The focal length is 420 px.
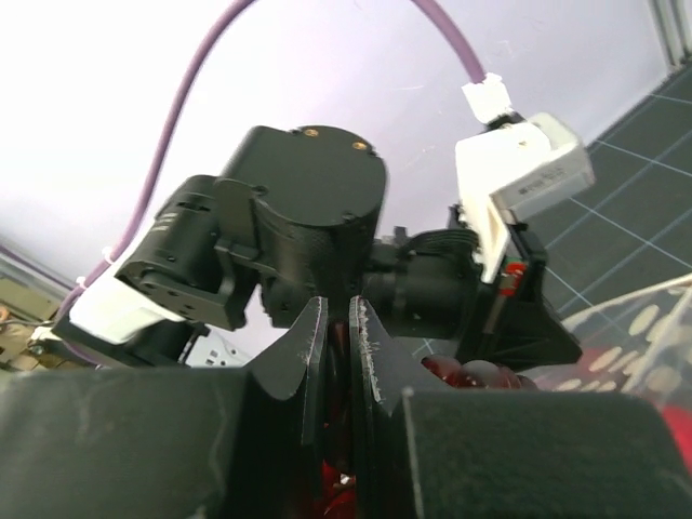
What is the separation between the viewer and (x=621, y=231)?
1.901 ft

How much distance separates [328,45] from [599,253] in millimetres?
483

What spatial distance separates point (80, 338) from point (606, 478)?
0.444m

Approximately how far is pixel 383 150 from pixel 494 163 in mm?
539

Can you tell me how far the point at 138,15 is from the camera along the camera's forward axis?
541 mm

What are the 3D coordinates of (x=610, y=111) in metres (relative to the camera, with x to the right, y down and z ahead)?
(0.458, -0.256, 0.731)

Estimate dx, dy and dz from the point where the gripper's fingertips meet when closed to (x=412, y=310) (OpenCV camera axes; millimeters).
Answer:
(37, 10, 77)

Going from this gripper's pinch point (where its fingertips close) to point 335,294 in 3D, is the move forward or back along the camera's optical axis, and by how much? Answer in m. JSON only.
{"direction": "forward", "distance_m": 0.055}

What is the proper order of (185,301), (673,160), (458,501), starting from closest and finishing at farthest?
1. (458,501)
2. (185,301)
3. (673,160)

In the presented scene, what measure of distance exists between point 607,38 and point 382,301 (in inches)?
28.68

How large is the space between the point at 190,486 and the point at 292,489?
0.139 ft

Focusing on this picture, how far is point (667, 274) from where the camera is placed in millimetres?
506

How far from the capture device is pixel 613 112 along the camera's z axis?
0.723 metres

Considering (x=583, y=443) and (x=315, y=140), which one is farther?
(x=315, y=140)

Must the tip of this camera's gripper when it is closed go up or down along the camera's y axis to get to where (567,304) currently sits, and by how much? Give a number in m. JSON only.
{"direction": "down", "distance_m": 0.043}

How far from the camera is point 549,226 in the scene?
668 mm

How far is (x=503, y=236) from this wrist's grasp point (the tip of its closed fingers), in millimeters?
88

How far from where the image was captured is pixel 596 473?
3.0 cm

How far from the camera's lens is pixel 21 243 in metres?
0.659

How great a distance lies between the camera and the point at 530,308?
238 mm

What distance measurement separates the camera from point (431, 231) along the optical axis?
239mm

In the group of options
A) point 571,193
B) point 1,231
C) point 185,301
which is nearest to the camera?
point 571,193

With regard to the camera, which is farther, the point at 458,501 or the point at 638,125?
the point at 638,125

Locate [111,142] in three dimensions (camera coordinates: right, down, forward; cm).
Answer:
(-34.4, -17.1, 61.3)

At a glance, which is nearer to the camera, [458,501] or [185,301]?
[458,501]

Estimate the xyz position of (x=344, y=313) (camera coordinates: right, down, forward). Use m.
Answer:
(-0.002, 0.028, 0.220)

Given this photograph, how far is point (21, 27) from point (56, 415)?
2.268ft
